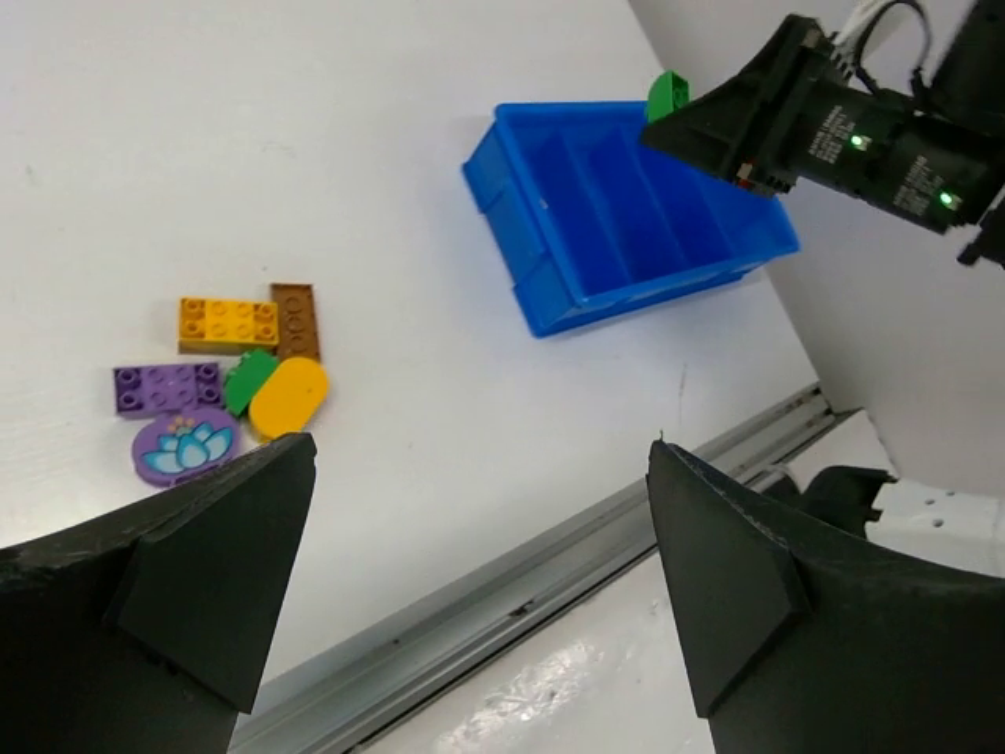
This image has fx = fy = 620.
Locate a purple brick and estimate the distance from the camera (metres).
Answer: (x=167, y=388), 0.40 m
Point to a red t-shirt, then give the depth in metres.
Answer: Not in view.
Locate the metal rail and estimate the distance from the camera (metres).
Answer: (x=518, y=583), 0.50 m
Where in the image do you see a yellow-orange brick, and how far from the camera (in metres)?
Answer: (x=228, y=325), 0.42 m
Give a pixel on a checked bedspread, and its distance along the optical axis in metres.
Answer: No checked bedspread in view.
